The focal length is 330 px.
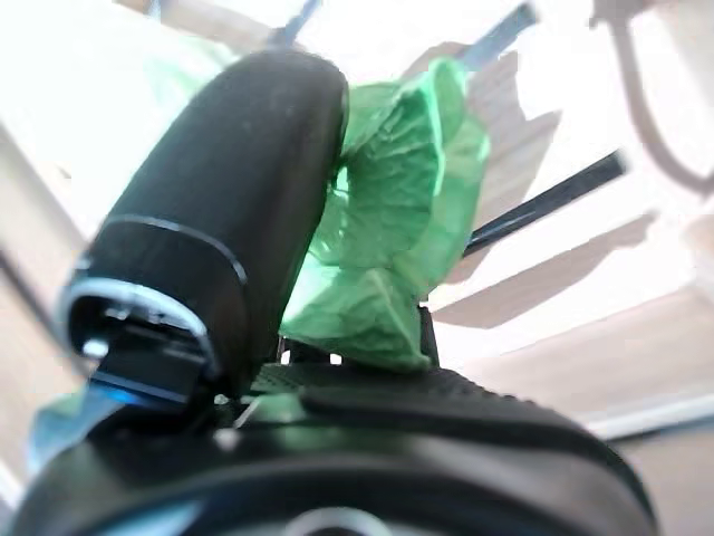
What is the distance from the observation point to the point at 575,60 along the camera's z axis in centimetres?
13.4

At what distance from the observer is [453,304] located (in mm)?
195

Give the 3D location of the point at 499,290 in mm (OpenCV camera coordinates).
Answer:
(93, 12, 182)

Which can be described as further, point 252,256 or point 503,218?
point 503,218

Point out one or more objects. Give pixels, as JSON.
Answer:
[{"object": "green leaves", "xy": [391, 245]}]

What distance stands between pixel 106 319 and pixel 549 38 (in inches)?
7.13

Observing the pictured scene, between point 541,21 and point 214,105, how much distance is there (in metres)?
0.147

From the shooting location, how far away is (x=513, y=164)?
15.7cm

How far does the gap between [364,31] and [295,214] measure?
0.150 m

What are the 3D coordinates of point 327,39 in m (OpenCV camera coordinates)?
(0.000, -0.118, 0.174)

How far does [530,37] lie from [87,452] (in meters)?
0.192

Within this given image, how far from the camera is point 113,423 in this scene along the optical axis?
49mm

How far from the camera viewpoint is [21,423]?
0.208m

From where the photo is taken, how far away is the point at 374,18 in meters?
0.161

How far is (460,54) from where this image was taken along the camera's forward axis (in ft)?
0.497

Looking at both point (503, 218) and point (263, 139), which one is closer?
point (263, 139)

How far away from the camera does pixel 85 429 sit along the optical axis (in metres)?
0.048

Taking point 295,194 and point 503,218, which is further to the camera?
point 503,218
